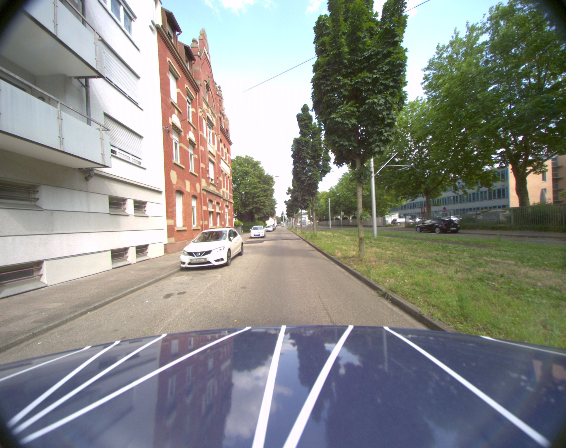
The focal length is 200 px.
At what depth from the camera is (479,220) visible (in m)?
21.6

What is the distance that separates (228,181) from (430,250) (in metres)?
21.8

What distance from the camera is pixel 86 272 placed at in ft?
21.4

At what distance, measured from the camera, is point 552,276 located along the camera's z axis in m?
4.85

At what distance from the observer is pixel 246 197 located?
46.7 meters

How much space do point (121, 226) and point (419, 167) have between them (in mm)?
30108

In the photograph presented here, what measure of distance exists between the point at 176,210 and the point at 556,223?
88.0 ft

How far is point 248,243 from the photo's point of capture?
59.8ft

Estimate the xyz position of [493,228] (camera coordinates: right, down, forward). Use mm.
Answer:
(19360, 167, 18357)

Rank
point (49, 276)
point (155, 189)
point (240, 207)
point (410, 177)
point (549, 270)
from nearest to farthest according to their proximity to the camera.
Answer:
point (549, 270) → point (49, 276) → point (155, 189) → point (410, 177) → point (240, 207)

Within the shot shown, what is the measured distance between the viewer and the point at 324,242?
1480 centimetres

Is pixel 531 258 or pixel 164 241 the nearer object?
pixel 531 258

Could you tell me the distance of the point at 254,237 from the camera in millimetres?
23468

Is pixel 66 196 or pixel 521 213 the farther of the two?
pixel 521 213

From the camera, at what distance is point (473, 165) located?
20574mm

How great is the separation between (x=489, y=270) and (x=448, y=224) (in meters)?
16.1

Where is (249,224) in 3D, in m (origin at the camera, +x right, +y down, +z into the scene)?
(-7.67, -0.42, 43.46)

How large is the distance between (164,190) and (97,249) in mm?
5036

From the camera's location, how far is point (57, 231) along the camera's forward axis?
5.77 metres

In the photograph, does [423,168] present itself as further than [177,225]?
Yes

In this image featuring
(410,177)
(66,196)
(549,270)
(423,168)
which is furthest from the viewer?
(410,177)

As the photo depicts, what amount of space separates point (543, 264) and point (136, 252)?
1453 centimetres

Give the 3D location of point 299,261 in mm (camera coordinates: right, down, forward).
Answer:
(709, 1577, 8907)
